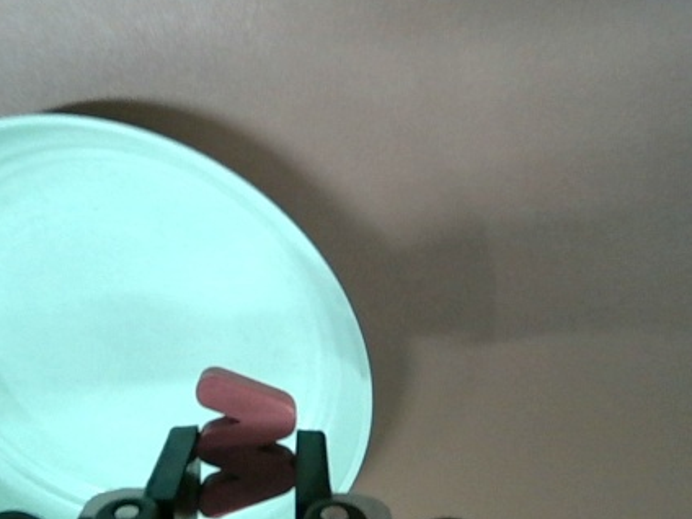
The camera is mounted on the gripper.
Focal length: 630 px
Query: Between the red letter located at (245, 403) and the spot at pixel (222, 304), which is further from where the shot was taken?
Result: spot at pixel (222, 304)
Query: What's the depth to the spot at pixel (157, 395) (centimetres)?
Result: 25
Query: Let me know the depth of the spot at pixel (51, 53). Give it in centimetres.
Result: 20
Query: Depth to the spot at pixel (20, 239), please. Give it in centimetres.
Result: 23
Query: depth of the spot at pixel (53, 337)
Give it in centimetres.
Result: 24
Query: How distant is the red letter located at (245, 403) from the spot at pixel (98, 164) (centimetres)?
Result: 11
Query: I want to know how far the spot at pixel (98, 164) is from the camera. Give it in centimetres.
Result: 21
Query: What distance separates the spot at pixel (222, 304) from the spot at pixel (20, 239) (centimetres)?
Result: 8
